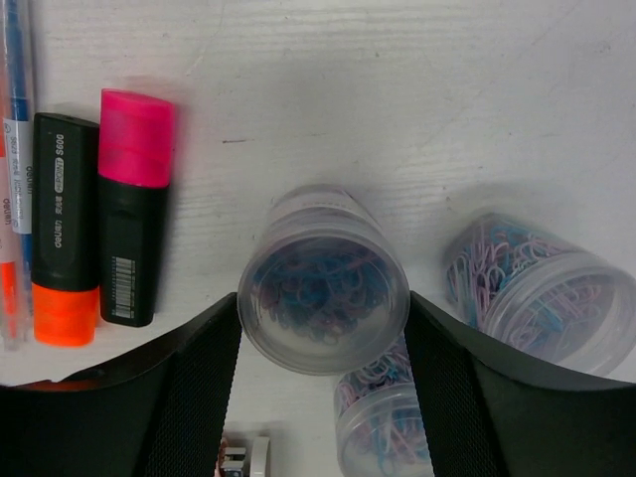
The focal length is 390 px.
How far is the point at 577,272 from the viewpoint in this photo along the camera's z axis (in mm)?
135

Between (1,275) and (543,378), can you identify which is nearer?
(543,378)

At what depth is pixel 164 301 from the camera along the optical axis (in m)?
0.190

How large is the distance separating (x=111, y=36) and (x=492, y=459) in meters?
0.177

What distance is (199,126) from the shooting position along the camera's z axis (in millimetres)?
158

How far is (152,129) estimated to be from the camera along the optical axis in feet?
0.474

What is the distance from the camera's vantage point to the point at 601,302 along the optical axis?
15.2 cm

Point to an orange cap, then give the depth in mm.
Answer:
(66,317), 177 mm

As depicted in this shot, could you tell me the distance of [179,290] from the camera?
0.188m

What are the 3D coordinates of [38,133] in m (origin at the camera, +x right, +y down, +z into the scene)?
(-0.110, -0.042, 0.147)

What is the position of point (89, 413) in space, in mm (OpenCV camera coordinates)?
(-32, 23, 53)

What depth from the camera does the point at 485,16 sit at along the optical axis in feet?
0.476

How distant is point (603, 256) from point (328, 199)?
14.0cm

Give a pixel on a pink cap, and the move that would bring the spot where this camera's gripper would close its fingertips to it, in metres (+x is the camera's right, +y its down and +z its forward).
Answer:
[136, 139], offset (-0.070, -0.057, -0.004)

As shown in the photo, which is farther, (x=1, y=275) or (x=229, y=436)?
(x=229, y=436)

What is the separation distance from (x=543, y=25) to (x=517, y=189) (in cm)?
6.4

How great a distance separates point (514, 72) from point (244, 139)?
0.111m

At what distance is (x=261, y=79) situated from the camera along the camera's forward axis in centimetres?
15.2

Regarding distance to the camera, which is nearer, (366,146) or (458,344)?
(458,344)
